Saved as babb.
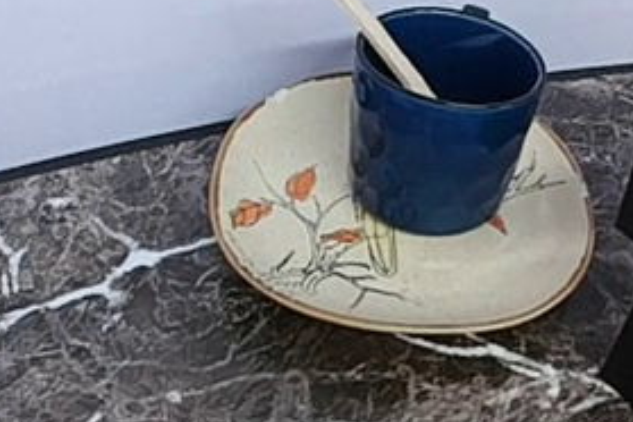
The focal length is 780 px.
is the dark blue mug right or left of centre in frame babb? Right
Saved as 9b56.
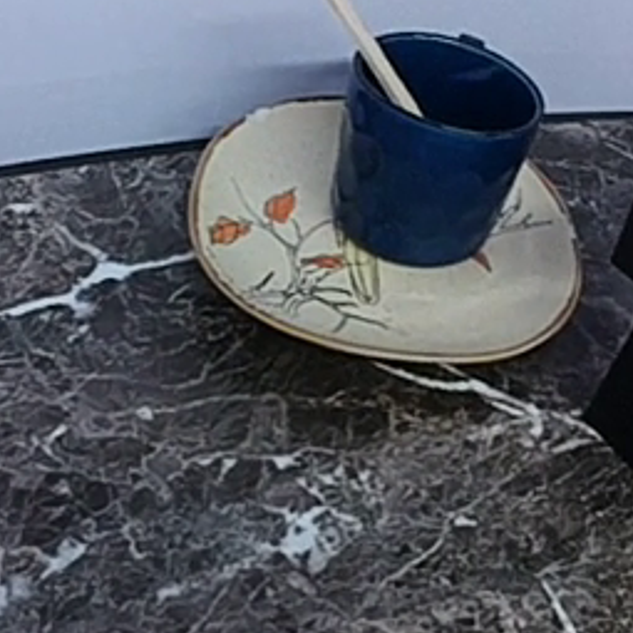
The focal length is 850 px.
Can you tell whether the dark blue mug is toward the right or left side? Right
